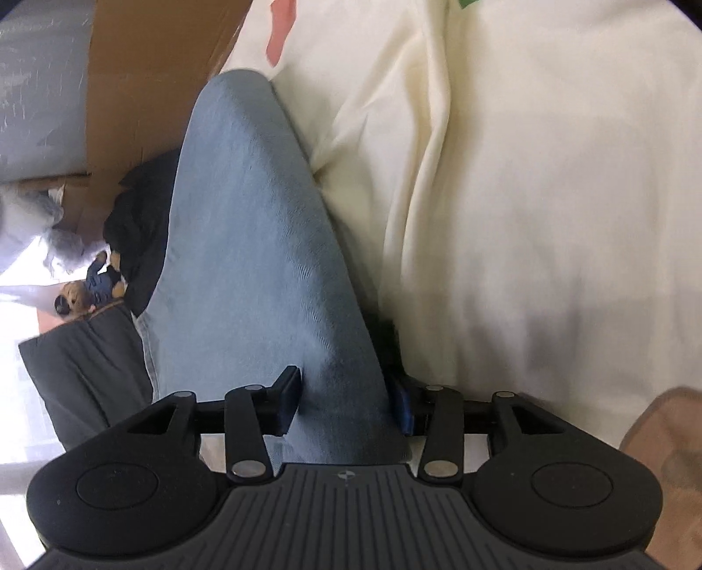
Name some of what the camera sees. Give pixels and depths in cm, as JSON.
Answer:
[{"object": "sheet", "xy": [526, 175], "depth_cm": 9.0}]

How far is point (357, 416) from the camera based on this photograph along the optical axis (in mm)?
116

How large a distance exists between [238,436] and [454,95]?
0.440 feet

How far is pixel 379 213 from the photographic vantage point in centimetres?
14.3

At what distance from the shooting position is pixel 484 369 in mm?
113

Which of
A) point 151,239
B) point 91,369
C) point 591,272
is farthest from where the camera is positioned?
point 91,369

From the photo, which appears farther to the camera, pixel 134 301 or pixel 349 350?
pixel 134 301

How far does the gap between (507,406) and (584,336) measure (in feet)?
0.12

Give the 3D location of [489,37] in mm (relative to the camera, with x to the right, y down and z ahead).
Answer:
(55, -100, 84)

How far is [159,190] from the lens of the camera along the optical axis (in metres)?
0.55

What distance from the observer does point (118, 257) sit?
0.73 metres

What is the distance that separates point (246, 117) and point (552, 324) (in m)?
0.18

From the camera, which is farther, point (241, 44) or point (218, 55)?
point (218, 55)

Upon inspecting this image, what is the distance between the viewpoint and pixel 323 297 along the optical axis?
0.13m

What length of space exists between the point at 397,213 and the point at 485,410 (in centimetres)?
8.2

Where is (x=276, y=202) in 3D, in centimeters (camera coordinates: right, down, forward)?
(-3.1, -4.4, 13.8)

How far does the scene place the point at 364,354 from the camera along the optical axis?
12.0 cm

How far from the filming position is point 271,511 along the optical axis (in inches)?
1.81
